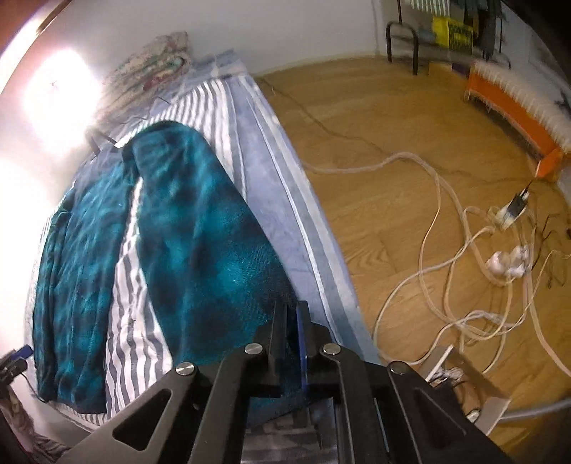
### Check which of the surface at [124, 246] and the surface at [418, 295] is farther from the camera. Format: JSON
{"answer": "surface at [418, 295]"}

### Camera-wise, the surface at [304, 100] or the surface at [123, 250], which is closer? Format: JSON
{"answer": "surface at [123, 250]"}

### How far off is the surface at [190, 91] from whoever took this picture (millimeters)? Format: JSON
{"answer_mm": 491}

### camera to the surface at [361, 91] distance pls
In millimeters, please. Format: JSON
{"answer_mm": 866}

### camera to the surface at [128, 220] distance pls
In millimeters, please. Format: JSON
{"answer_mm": 246}

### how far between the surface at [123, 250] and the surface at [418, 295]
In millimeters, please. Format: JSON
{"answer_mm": 577}

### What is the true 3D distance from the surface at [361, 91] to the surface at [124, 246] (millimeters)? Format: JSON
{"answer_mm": 1162}

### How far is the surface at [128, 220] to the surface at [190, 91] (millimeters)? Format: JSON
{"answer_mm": 494}

